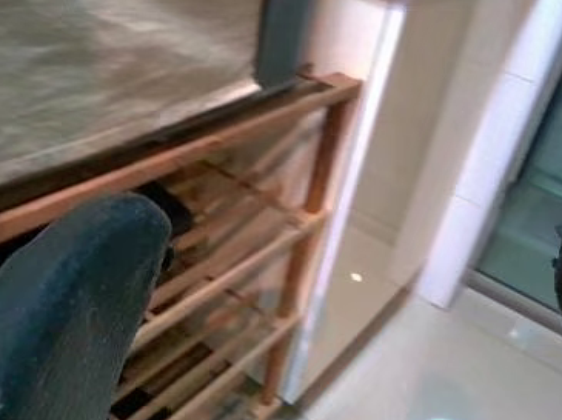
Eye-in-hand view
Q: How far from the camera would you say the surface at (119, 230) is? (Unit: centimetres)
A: Estimated at 8.4 cm.
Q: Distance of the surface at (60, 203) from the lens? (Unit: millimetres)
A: Close to 408 mm.
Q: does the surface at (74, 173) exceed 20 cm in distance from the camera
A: Yes.
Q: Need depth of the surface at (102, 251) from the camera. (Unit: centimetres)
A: Roughly 7.9 cm.
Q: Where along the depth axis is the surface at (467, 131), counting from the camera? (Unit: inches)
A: Around 41.5 in.
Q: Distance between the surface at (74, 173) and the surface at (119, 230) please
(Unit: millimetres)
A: The distance is about 362 mm.
